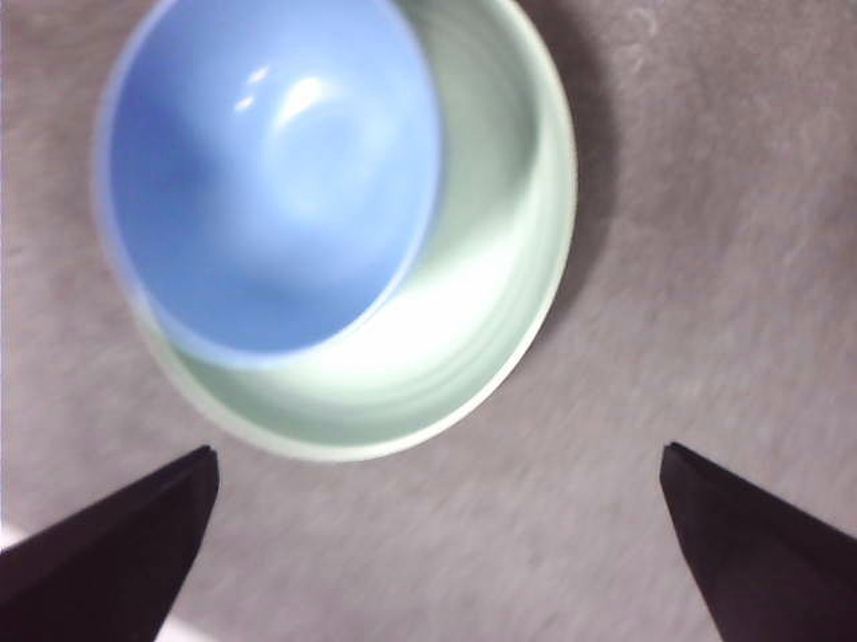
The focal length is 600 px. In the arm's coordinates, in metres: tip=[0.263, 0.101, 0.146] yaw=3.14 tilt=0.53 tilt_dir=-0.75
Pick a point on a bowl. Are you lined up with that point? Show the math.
Bowl: pixel (269, 175)
Spot straight below the gripper: (563, 391)
Offset right in the image ≈ -0.130 m
Offset up in the image ≈ 0.090 m
Image right, in the arm's axes = (cos(yaw), sin(yaw)) = (cos(3.14), sin(3.14)) = (-1.000, 0.002)
Image up, in the arm's axes = (-sin(yaw), cos(yaw)) = (-0.002, -1.000)
Move = offset right × image right + offset up × image up = -0.130 × (-1.000, 0.002) + 0.090 × (-0.002, -1.000) = (0.130, -0.090) m
New position = tip + move = (0.263, 0.101) + (0.130, -0.090) = (0.393, 0.011) m
Distance to move = √(0.130² + (-0.090)²) = 0.158 m
Lined up (within 0.02 m)? 0.158 ≥ 0.02, so no
